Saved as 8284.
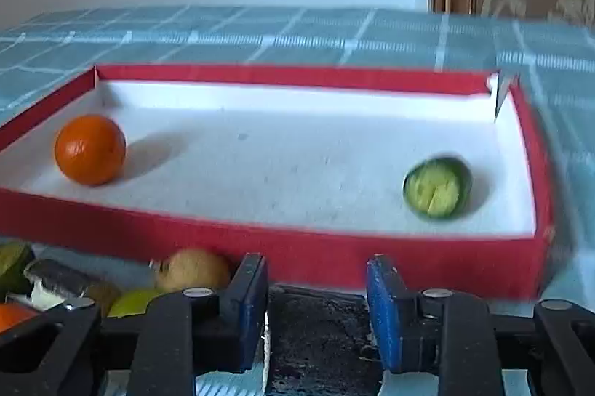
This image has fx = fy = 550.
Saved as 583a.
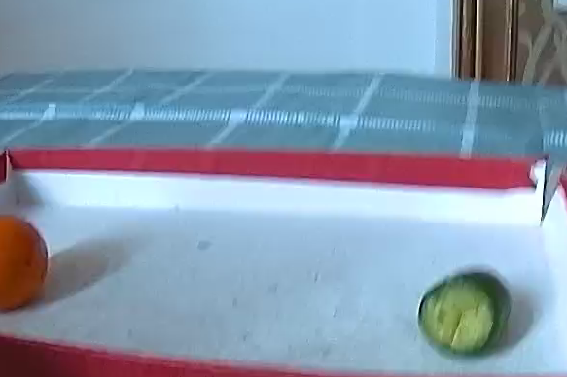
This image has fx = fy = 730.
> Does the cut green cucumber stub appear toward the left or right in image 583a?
Right.
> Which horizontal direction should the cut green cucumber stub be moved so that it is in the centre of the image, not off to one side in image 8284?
Left.
